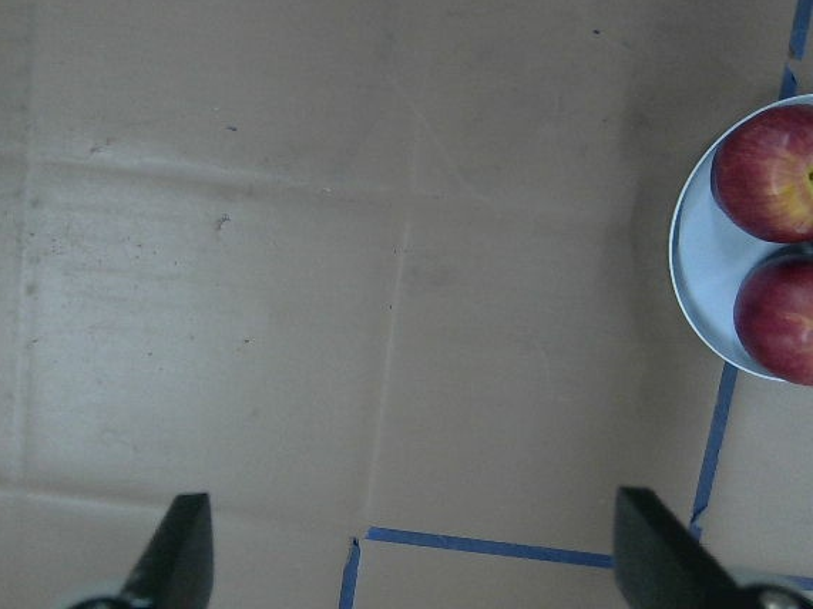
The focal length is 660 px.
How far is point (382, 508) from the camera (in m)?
0.463
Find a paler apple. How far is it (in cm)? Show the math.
Location: (763, 161)
Endpoints: (762, 113), (762, 238)
Span in the image = 238 - 113 = 125 px
True span ~ 7.1 cm
Distance = focal length * true span / span in the image = 660 * 7.1 / 125 = 37.5 cm
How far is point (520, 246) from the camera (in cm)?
43.5
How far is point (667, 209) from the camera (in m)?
0.430
